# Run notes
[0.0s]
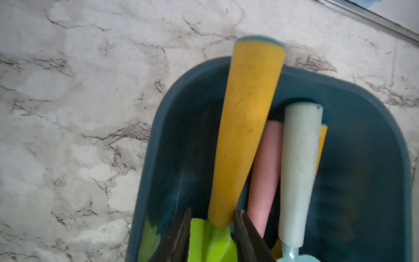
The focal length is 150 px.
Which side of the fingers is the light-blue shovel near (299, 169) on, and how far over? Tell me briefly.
Just about 6.7 cm right.
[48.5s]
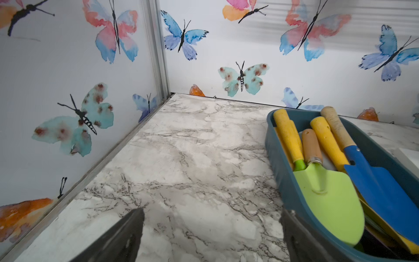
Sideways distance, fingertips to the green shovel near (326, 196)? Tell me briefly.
That's 14.0 cm right.
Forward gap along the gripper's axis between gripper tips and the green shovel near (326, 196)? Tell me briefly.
Close to 6.4 cm.
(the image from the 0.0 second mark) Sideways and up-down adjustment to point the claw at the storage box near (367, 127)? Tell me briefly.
Shift 11.4 cm right and 4.4 cm up.
